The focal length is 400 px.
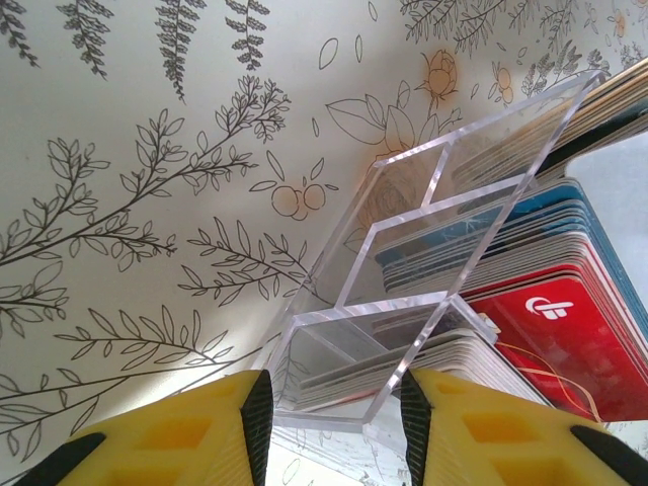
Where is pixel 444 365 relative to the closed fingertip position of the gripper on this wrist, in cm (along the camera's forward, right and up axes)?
(0.1, 2.7, 0.5)

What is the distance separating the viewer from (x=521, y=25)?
18.9cm

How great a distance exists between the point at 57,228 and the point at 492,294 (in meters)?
0.102

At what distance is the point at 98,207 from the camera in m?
0.091

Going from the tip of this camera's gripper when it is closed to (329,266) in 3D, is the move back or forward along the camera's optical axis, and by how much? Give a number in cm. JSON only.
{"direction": "forward", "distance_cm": 3.1}

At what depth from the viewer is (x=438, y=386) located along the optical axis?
0.078 metres

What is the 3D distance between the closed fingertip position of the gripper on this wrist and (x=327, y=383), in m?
0.012

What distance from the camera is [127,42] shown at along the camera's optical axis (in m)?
0.093

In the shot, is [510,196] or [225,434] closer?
[225,434]

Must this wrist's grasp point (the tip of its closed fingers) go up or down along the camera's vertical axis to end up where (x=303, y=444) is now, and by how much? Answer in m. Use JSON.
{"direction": "down", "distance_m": 0.029}

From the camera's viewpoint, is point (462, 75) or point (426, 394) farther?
point (462, 75)

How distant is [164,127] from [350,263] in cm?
6.3

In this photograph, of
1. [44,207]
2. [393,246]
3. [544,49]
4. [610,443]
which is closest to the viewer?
[610,443]

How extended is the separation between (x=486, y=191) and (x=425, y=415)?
5.5 centimetres

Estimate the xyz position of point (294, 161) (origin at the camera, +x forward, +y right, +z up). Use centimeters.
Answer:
(12.0, -1.0, 2.5)

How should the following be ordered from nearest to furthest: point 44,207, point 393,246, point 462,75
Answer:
point 44,207 < point 393,246 < point 462,75

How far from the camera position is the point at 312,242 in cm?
12.5

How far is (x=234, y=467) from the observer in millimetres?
63

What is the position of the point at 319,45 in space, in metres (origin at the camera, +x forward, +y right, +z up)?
(0.124, -0.003, 0.063)

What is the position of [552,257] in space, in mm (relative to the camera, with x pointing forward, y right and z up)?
(89, 51, -3)

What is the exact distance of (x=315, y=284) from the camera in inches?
4.88

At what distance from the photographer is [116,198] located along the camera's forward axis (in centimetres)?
9.3

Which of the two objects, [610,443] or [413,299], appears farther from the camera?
[413,299]

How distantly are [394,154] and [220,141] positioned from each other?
2.57 inches

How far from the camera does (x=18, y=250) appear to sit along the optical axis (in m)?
0.083

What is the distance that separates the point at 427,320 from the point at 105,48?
3.80 inches

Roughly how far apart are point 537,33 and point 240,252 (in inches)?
7.48
